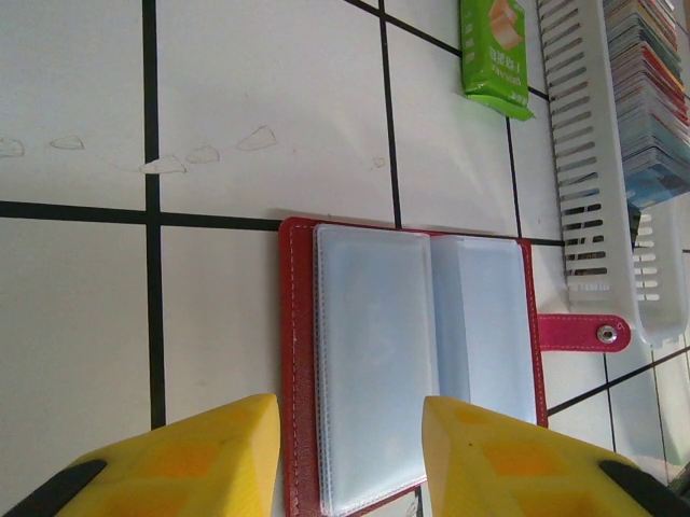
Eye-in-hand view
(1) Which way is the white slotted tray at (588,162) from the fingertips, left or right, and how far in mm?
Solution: right: 147
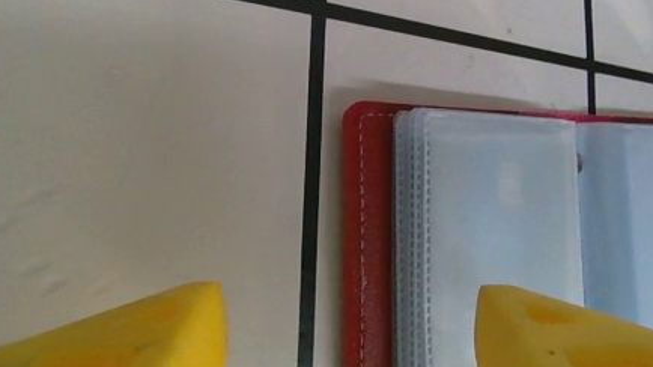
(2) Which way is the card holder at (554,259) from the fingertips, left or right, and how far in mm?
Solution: right: 53
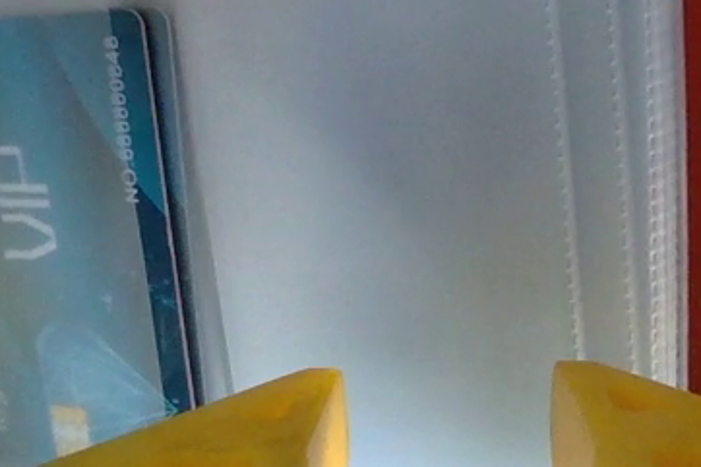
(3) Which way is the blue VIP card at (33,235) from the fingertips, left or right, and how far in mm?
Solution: left: 70
